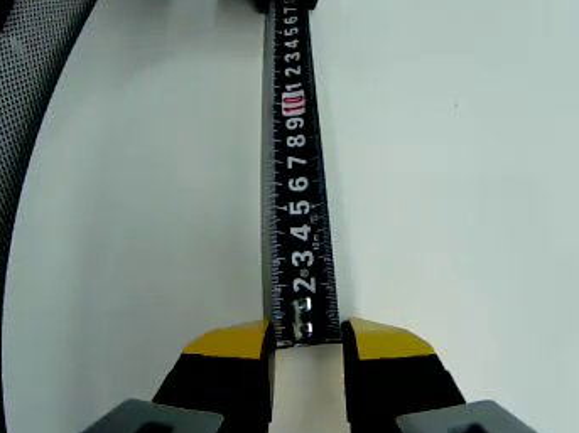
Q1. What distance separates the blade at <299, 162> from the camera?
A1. approx. 0.142 meters

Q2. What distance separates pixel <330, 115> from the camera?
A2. approx. 0.167 meters

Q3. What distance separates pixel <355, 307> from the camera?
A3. approx. 0.138 meters

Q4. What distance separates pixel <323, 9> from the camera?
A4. approx. 0.193 meters

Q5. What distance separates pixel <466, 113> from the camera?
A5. approx. 0.162 meters

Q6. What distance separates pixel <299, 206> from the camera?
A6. approx. 0.138 meters

